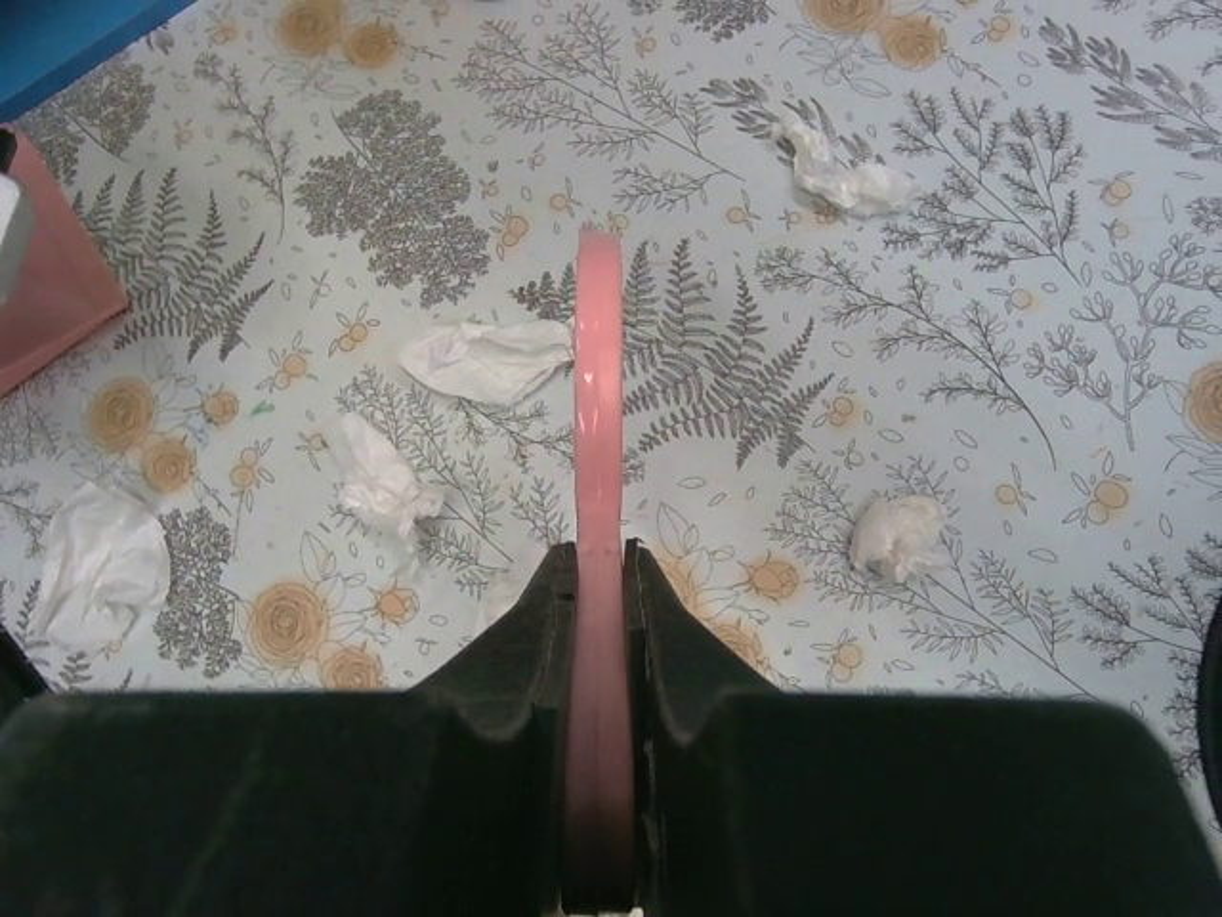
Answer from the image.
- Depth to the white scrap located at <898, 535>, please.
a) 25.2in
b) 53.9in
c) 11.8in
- c
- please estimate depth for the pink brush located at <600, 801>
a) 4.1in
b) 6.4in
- a
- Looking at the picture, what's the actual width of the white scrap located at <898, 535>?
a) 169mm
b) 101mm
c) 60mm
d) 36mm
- d
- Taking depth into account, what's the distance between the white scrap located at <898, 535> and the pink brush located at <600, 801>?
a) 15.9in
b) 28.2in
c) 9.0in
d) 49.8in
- c
